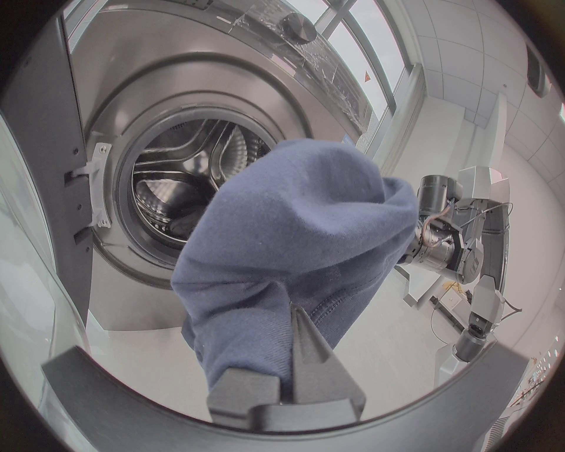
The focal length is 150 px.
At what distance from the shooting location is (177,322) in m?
0.38

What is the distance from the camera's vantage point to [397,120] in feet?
4.54

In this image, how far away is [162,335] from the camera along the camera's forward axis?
0.34 metres

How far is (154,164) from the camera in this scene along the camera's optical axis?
1.176 ft

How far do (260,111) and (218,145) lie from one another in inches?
11.64

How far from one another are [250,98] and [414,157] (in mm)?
2681

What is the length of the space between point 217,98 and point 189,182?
14.43 inches

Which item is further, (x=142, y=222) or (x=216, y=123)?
(x=216, y=123)

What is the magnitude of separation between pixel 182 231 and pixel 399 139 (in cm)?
245.1

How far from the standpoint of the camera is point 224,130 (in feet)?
1.37

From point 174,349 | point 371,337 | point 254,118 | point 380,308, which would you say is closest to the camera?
point 254,118

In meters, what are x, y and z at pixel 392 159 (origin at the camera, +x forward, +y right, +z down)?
(1.699, 1.505, -0.899)

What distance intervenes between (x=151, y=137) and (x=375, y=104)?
2175 mm

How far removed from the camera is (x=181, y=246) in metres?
0.32

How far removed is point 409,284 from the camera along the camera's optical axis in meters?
1.50

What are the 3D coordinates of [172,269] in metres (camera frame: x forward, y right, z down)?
(0.271, -0.230, 0.092)

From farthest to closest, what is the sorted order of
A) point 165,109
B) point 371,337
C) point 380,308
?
point 380,308
point 371,337
point 165,109

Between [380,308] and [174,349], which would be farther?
[380,308]

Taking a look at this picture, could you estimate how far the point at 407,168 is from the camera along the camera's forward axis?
1.81 metres

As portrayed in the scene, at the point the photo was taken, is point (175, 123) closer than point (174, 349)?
Yes

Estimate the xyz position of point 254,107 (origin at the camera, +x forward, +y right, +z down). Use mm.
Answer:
(197, -42, -180)

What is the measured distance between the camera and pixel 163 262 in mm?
253

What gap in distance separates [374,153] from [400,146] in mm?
536
